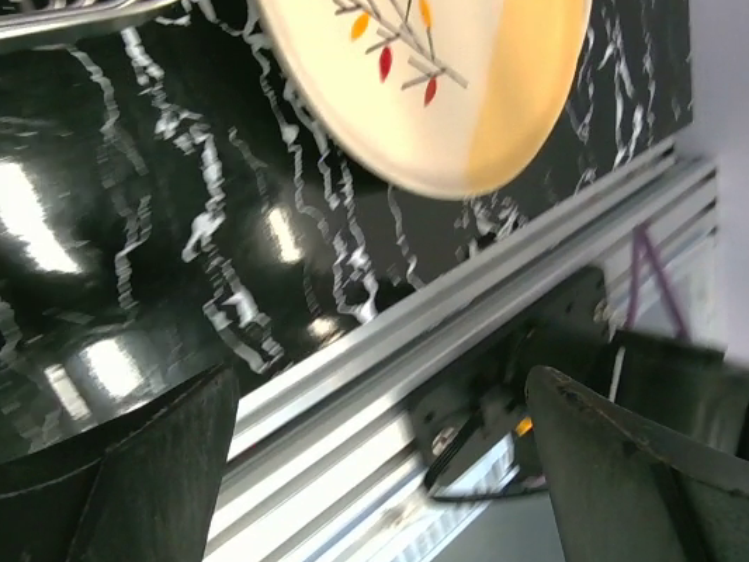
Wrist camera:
Query: In the photo, does the plate at (436, 75) appear to the left of the hand?
Result: no
Query: Find the depth of the dish rack at (63, 6). Measure in millimeters.
Result: 184
Query: The gripper needs to line up with the dish rack at (63, 6); what side-to-side move does that take? Measure in millimeters.
Result: 111 left
